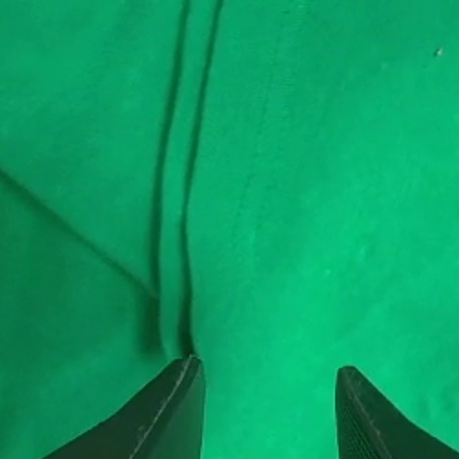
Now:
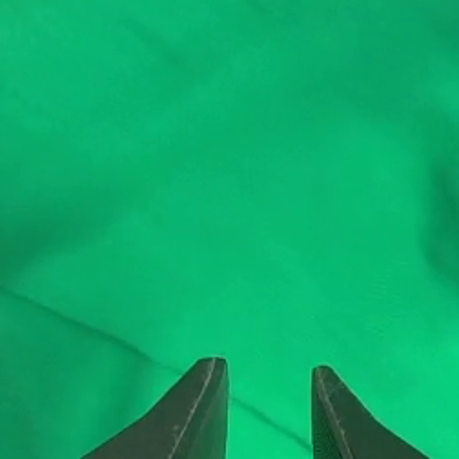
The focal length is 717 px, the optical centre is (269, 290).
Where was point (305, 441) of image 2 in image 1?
[303, 326]
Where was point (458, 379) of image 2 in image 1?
out of view
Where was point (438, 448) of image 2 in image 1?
out of view
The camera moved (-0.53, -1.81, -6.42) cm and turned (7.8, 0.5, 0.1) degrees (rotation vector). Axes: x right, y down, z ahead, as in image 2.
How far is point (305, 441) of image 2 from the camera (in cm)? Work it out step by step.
In image 1: (303, 326)
Lens distortion: small
Corrected for the turn = (303, 326) rotated by (-7.8, -0.5, -0.1) degrees = (297, 425)
Shift in y = 425 - 441 = -16 px
Pixels from centre = 425 - 290 = 135 px
Depth = (focal length × move down - pixels from centre × move ahead) / shift = (717 × (-1.81) - 135 × (-6.42)) / (-16) = (-1297.77 - (-866.7)) / (-16) = -431.07 / (-16) = 26.9 cm
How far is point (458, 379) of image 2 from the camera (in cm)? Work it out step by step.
In image 1: out of view, so can't triangulate
Depth by eye ≈ 30.9 cm
